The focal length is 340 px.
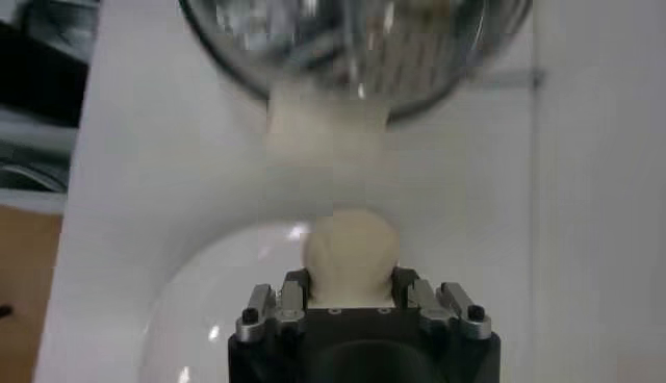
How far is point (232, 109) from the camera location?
1.414 ft

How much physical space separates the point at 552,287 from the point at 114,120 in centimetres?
58.3

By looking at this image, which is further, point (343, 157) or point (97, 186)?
point (97, 186)

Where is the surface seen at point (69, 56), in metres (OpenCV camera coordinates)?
(-0.626, -0.332, 0.797)

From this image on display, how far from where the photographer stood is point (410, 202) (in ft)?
1.478

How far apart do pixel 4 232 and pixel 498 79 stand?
1.343 metres

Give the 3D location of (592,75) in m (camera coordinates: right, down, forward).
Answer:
(0.312, -0.149, 0.411)

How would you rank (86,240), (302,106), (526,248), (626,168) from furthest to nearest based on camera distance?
1. (526,248)
2. (86,240)
3. (626,168)
4. (302,106)

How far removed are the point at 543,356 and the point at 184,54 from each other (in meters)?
0.599

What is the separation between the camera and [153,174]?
41.0cm

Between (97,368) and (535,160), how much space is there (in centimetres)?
60.8

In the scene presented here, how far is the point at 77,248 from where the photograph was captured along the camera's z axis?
38.8 centimetres

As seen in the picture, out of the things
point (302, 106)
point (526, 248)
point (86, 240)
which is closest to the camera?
point (302, 106)

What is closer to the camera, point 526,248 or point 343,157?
point 343,157

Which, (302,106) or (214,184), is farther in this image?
(214,184)

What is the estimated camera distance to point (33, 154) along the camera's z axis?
867 mm

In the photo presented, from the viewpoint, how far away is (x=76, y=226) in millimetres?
391

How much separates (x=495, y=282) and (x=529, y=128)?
0.732 feet

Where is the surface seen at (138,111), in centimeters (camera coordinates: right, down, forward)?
(-24.0, -10.5, 41.5)

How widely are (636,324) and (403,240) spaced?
24.4cm

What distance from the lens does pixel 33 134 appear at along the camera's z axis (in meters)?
0.829

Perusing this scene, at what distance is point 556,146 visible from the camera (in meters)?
0.455

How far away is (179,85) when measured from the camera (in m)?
0.425
